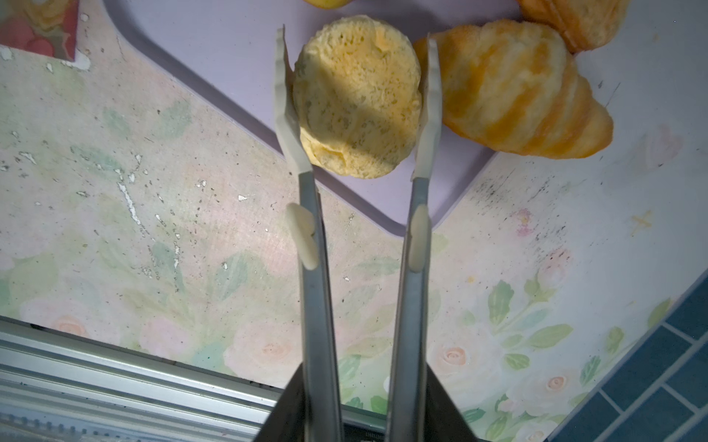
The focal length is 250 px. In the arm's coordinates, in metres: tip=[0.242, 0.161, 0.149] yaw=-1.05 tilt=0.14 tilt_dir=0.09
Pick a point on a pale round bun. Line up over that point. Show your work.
Pale round bun: pixel (356, 99)
Going straight down, the gripper lands at: (348, 236)
Error right in the image ≈ 0.004 m
Error up in the image ≈ 0.096 m
Image right, in the arm's axes = (cos(yaw), sin(yaw)) = (cos(-1.05), sin(-1.05)) = (0.498, -0.867)
Image up, in the arm's axes = (-sin(yaw), cos(yaw)) = (0.867, 0.498)
Move = error right · image right + error up · image up = 0.004 · (0.498, -0.867) + 0.096 · (0.867, 0.498) = (0.085, 0.044) m
New position = tip + move = (0.242, 0.161) + (0.085, 0.044) = (0.327, 0.205) m
Length of the move = √(0.085² + 0.044²) = 0.096 m
Lined up to begin with (within 0.02 m)? 0.096 ≥ 0.02, so no
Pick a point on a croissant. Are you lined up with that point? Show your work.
Croissant: pixel (509, 103)
Going straight down, the gripper lands at: (348, 236)
Error right in the image ≈ 0.095 m
Error up in the image ≈ 0.097 m
Image right, in the arm's axes = (cos(yaw), sin(yaw)) = (cos(-1.05), sin(-1.05)) = (0.498, -0.867)
Image up, in the arm's axes = (-sin(yaw), cos(yaw)) = (0.867, 0.498)
Move = error right · image right + error up · image up = 0.095 · (0.498, -0.867) + 0.097 · (0.867, 0.498) = (0.131, -0.034) m
New position = tip + move = (0.242, 0.161) + (0.131, -0.034) = (0.373, 0.127) m
Length of the move = √(0.131² + (-0.034)²) = 0.135 m
Lined up (within 0.02 m)? 0.135 ≥ 0.02, so no
